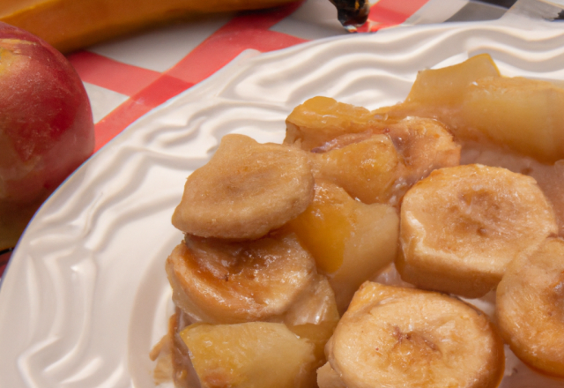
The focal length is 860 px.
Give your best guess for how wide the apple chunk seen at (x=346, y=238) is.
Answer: Around 2.1 cm.
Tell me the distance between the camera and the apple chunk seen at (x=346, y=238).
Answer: Around 16.2 cm.
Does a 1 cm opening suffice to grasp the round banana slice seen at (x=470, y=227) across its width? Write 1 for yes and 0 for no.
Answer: 0
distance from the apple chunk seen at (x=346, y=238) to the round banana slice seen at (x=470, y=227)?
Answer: Around 2.3 cm.
